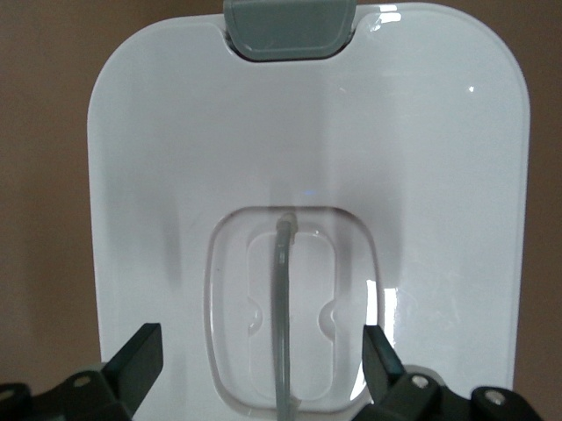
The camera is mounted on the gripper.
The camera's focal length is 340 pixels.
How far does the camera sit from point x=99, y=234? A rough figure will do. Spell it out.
twenty centimetres

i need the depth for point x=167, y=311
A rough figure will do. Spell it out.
twenty centimetres

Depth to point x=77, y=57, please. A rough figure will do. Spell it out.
thirty-two centimetres

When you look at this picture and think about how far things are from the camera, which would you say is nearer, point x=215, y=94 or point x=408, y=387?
point x=408, y=387

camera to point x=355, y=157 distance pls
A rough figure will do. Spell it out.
seventeen centimetres

